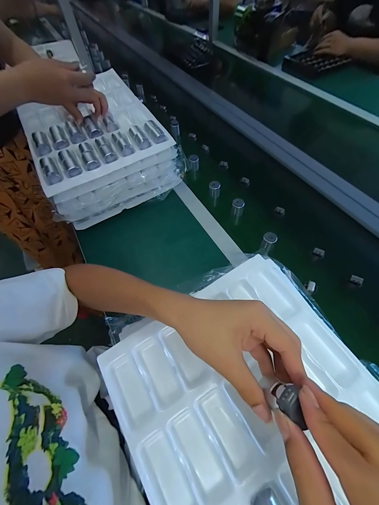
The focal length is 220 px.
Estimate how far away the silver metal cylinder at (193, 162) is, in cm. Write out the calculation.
Edges: (193, 154), (193, 172)
Physical span ≈ 5.5 cm
Span in pixels = 172 - 154 = 18 px
Distance from the camera = focal length * physical span / span in pixels = 220 * 5.5 / 18 = 67.2 cm
